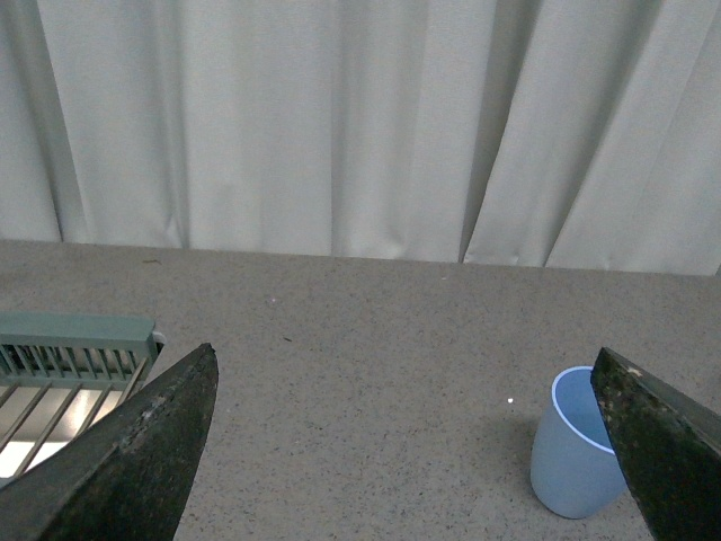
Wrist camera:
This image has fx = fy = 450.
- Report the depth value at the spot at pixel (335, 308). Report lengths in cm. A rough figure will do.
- I'd say 56 cm.
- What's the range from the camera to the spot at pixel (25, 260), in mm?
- Close to 609 mm.
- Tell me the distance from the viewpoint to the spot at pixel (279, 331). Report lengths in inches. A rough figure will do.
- 20 in.
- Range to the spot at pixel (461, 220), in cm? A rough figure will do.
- The depth is 63 cm.
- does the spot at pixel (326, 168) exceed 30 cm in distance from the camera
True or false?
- True.
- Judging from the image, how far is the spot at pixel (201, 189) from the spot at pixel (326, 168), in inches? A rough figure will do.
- It comes to 7 in.
